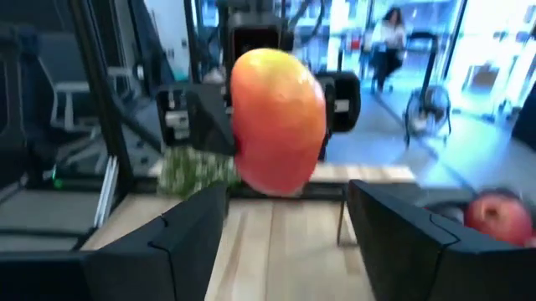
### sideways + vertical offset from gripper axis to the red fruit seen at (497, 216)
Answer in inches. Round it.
Aligning the claw with the red fruit seen at (497, 216) in the gripper's frame takes 7 inches right and 3 inches down.

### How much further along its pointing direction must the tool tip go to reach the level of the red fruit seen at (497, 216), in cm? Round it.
The red fruit seen at (497, 216): 10 centimetres.

